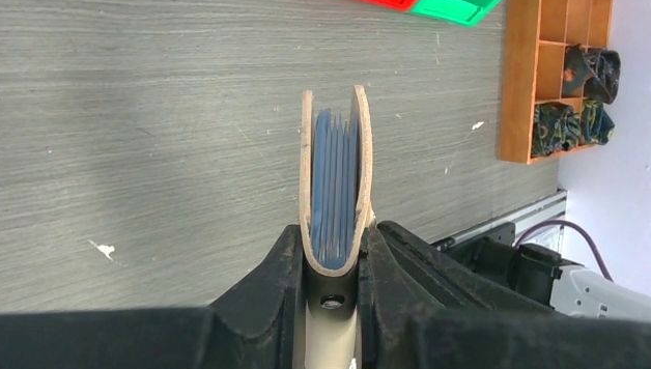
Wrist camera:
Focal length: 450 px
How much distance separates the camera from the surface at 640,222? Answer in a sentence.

The estimated depth of the surface at 640,222 from the camera is 77.6 centimeters.

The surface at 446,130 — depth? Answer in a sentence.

The distance between the lens and the surface at 446,130 is 58.4 centimeters.

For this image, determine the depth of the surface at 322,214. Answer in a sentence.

The estimated depth of the surface at 322,214 from the camera is 12.8 centimeters.

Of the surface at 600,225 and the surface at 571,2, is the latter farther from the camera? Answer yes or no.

no

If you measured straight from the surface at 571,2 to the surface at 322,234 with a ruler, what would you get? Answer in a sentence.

Taking depth into account, the surface at 571,2 and the surface at 322,234 are 74.9 centimeters apart.

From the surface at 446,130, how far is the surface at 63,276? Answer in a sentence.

A straight line from the surface at 446,130 to the surface at 63,276 would be 45.5 centimeters long.

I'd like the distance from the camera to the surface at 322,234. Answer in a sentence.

The distance between the lens and the surface at 322,234 is 12.6 centimeters.

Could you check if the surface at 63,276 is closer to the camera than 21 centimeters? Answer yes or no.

no

